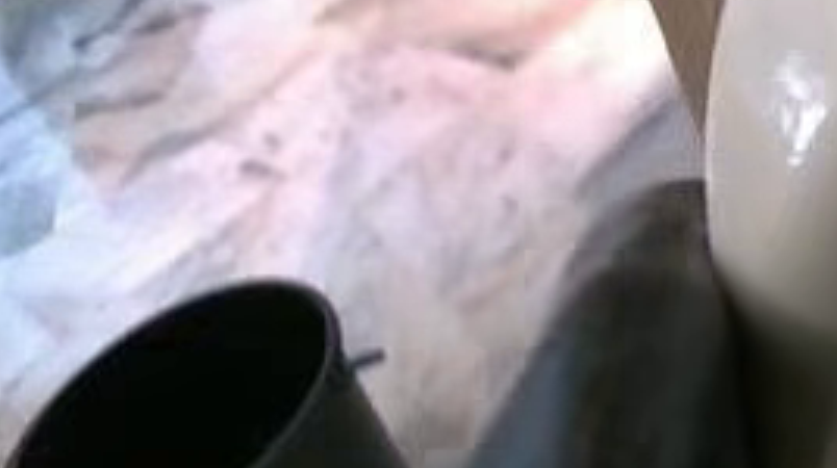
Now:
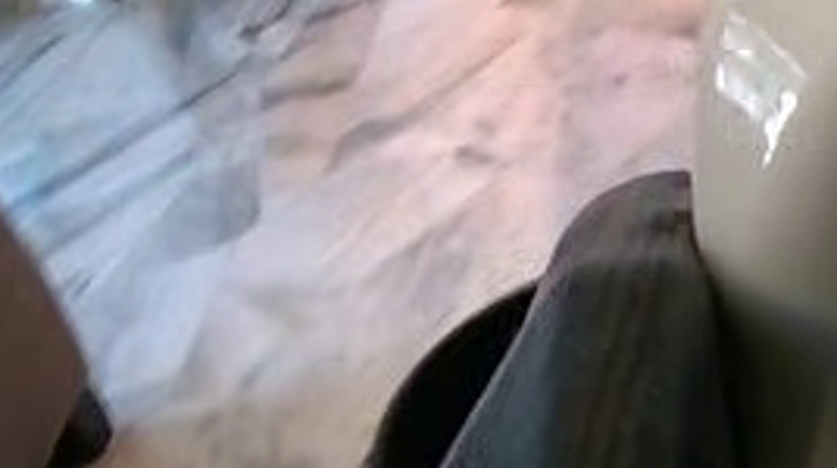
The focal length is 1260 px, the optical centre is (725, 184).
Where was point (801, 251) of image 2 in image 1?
moved
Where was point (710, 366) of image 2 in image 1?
on the gripper
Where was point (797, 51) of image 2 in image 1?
moved
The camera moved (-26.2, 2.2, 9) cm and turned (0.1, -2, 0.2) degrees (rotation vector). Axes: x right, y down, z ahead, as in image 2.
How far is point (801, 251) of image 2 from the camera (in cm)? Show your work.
Match in image 1: it moved, so can't triangulate
Estimated depth ≈ 7.1 cm
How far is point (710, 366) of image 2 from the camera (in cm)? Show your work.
Match in image 1: it moves with the camera, so can't triangulate
Estimated depth ≈ 7.0 cm
